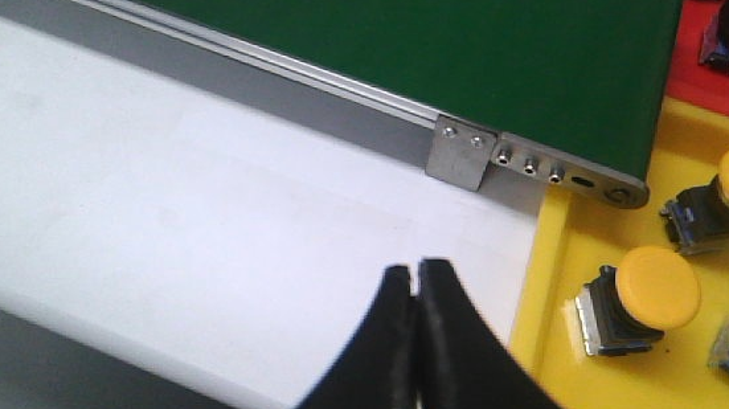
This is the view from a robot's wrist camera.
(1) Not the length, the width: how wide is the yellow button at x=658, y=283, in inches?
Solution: 1.4 inches
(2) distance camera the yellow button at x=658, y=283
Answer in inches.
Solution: 11.6 inches
